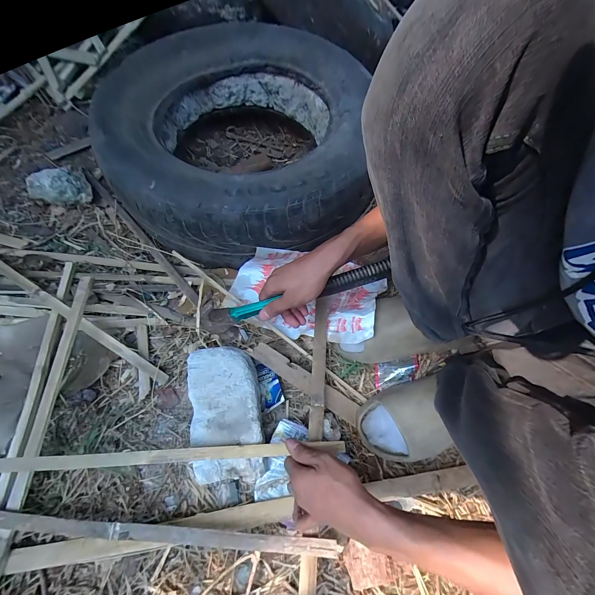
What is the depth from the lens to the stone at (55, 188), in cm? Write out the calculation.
Opposite edges: (26, 189), (90, 184)
True size across the view ≈ 14.3 cm
Size in the image = √((90 - 26)² + (189 - 184)²) = 64 px
Focal length ≈ 270 px
Depth = focal length · true size / size in the image = 270 · 14.3 / 64 = 60.3 cm
